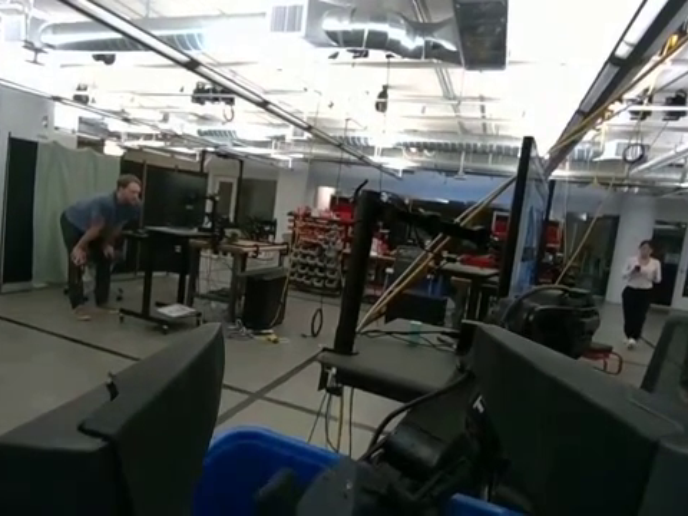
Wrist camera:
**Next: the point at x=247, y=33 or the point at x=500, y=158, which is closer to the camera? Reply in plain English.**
The point at x=247, y=33 is closer.

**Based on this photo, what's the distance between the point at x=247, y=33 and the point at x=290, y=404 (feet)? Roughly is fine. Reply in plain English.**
I get 10 ft.

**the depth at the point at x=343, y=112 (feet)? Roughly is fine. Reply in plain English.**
It's roughly 18 ft from the lens.

